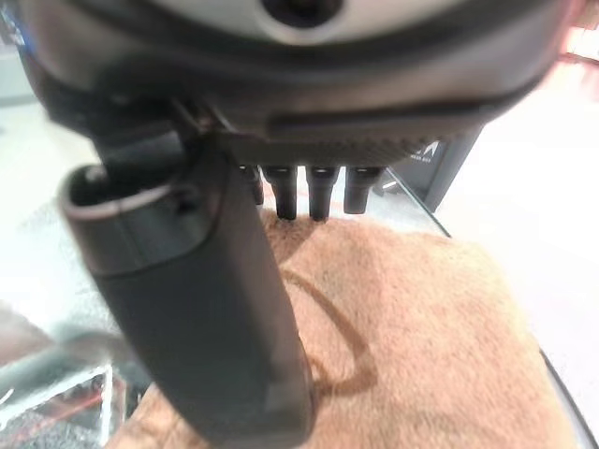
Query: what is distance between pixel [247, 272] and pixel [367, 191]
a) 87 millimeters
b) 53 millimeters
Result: a)
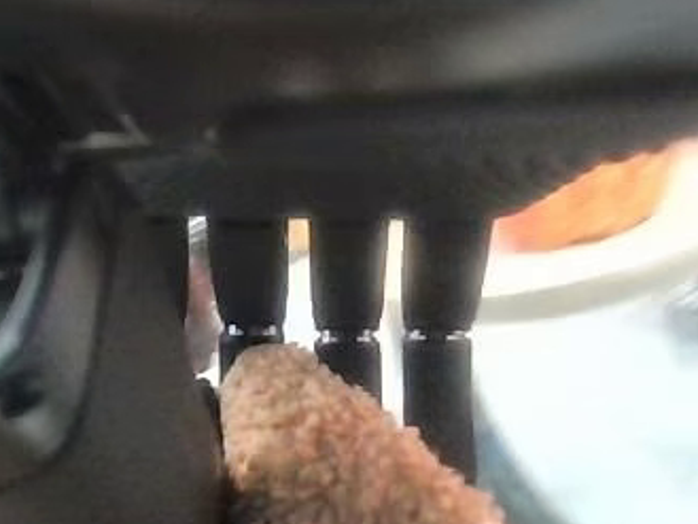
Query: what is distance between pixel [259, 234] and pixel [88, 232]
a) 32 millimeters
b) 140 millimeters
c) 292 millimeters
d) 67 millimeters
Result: d)
